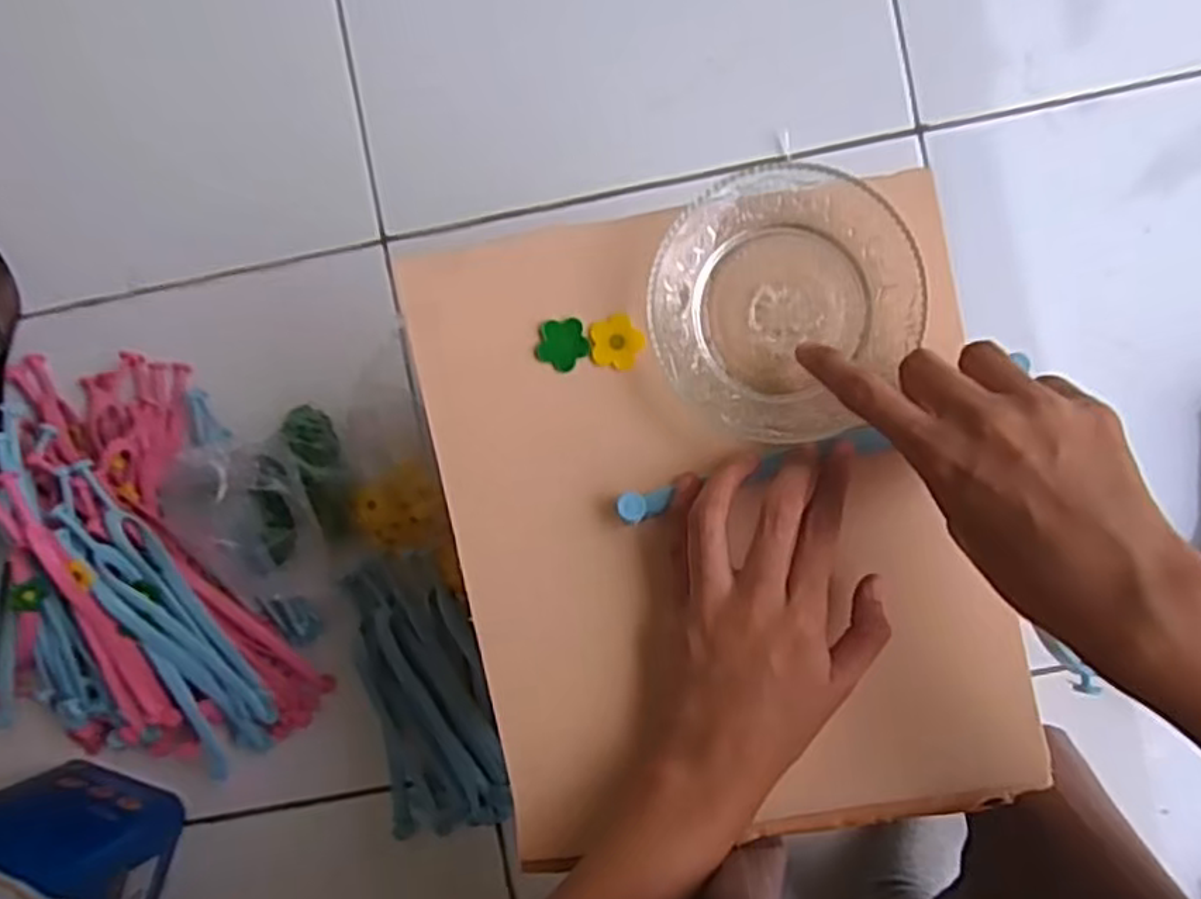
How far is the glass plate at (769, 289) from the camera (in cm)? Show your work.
Endpoints: (785, 162), (785, 449)
Physical size ≈ 12.5 cm
Apparent size = 449 − 162 = 287 px
Focal length ≈ 870 px
Distance from the camera = focal length × physical size ÷ apparent size = 870 × 12.5 ÷ 287 = 37.9 cm
